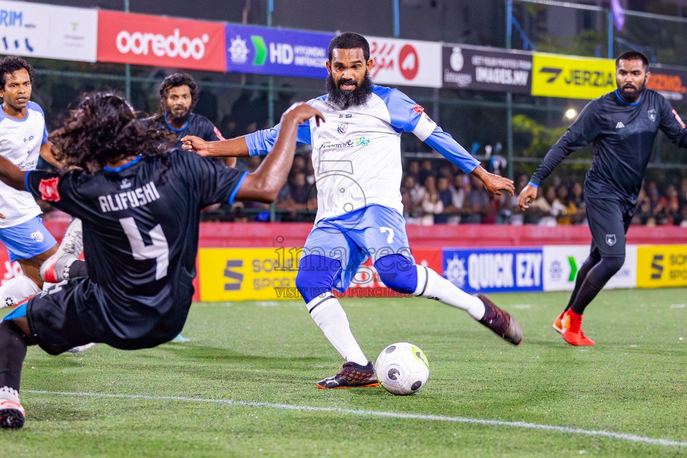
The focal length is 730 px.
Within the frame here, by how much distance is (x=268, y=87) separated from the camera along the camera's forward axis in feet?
51.6

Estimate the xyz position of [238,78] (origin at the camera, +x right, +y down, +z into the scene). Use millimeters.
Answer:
(-2194, -3139, 15359)

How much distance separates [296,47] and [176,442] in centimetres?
1231

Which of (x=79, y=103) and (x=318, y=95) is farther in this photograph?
(x=318, y=95)

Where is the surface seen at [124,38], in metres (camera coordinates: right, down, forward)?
(-3.95, -3.43, 13.23)

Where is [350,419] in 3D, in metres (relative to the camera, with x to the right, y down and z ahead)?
(0.04, 0.95, 3.68)

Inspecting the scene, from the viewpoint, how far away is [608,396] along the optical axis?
4250 millimetres

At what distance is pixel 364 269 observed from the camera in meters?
12.4

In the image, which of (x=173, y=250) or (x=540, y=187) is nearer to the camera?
(x=173, y=250)

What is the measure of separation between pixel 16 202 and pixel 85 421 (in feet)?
9.21

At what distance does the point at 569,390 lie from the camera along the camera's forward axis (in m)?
4.45

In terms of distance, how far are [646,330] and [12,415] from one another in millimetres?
6604

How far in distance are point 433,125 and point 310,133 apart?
805 millimetres

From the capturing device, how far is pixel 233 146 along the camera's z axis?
4.74m

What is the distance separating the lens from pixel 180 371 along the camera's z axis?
5.22 metres

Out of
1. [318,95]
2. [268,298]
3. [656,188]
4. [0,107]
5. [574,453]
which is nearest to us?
[574,453]

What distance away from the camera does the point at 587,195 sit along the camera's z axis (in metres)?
6.80

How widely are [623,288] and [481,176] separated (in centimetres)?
1129

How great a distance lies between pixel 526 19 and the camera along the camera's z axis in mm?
18297

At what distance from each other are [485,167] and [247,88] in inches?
232

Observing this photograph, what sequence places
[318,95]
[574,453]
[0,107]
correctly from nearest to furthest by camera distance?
1. [574,453]
2. [0,107]
3. [318,95]

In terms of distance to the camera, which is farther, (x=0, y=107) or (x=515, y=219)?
(x=515, y=219)

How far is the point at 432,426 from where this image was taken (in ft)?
11.5
